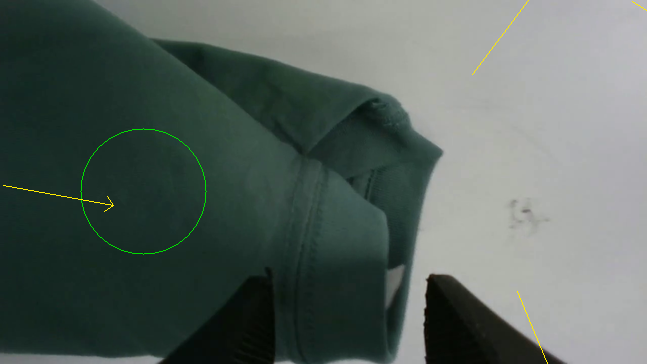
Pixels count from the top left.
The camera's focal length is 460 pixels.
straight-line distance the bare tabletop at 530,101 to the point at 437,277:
3 in
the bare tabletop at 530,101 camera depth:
7 in
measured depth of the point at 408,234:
7 in
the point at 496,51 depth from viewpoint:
6 in
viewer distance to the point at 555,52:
6 in
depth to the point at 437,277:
4 in
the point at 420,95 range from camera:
7 in
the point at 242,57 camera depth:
6 in
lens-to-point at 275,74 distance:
6 in
